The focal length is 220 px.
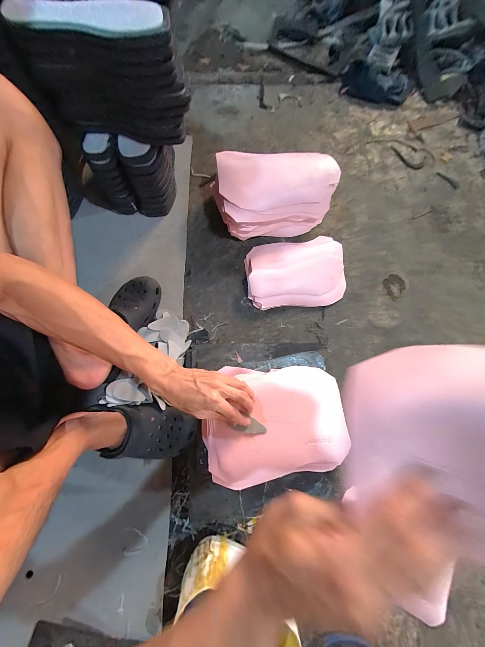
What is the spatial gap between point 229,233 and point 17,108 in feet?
1.344

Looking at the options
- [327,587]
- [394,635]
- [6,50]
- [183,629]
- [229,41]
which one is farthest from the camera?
[229,41]

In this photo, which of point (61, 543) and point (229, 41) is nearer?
point (61, 543)

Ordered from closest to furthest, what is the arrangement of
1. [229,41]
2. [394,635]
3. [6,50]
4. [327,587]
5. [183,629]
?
[327,587]
[183,629]
[6,50]
[394,635]
[229,41]

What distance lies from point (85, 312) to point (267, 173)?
1.687 feet

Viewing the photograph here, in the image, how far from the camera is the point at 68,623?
0.386 m

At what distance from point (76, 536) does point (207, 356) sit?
43.3 centimetres

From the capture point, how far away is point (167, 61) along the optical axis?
13.88 inches

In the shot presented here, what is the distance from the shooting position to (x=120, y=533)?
1.427ft

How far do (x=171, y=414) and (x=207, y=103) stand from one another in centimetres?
95.8

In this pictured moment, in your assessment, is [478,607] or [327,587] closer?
[327,587]

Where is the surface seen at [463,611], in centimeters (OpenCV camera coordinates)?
(44.6, 58.1, 44.1)

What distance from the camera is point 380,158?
674 millimetres

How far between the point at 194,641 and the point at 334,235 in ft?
2.417

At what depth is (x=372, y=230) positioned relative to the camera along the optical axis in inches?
24.82

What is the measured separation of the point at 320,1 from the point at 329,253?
3.052 feet

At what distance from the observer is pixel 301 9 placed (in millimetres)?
770

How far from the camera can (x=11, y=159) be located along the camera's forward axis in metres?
0.324

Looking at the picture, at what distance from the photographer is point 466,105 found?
0.718 meters

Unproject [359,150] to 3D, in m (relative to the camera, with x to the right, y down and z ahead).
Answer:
(0.361, -0.535, 0.676)

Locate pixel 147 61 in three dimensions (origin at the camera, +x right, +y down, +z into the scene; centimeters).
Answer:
(-15.6, -42.9, 35.9)

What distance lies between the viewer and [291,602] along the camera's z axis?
15.5cm

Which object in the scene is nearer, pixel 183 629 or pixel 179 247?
pixel 183 629
